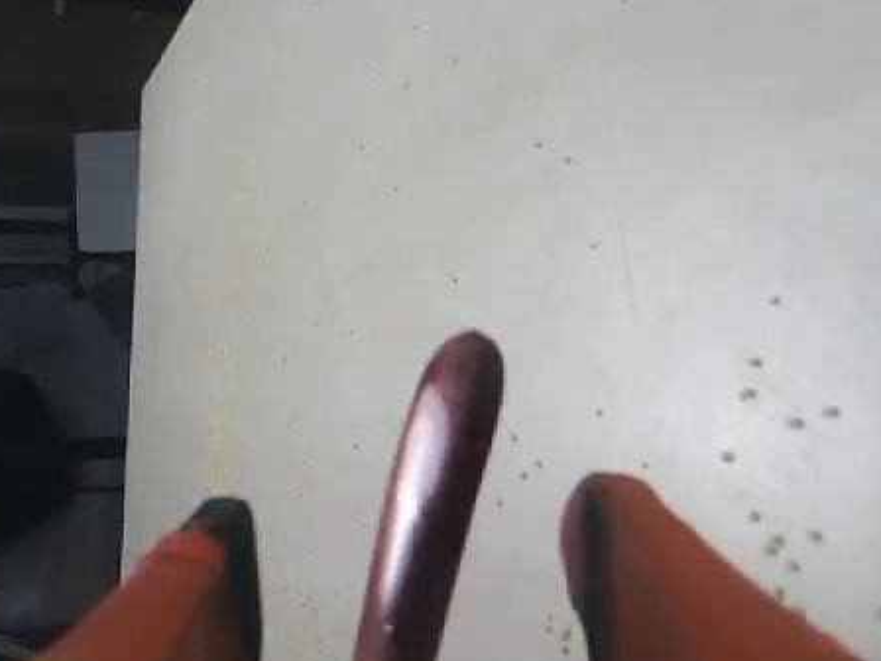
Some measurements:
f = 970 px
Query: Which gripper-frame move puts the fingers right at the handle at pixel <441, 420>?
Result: right by 0.2 centimeters / up by 2.0 centimeters / forward by 0.3 centimeters
